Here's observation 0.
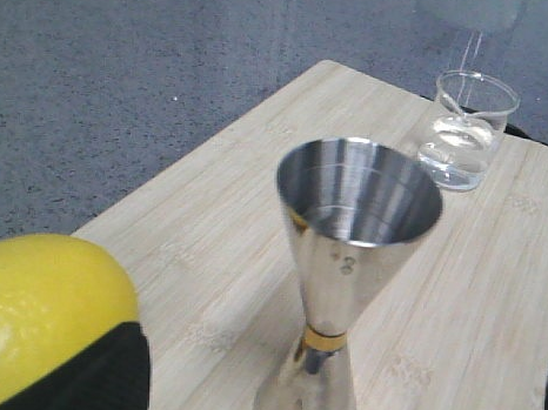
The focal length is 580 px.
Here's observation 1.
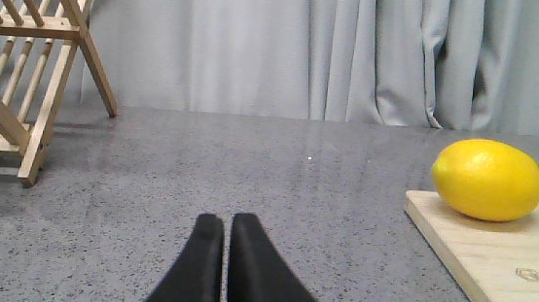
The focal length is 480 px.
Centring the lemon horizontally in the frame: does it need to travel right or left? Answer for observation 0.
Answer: Right.
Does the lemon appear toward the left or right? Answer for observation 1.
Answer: Right.
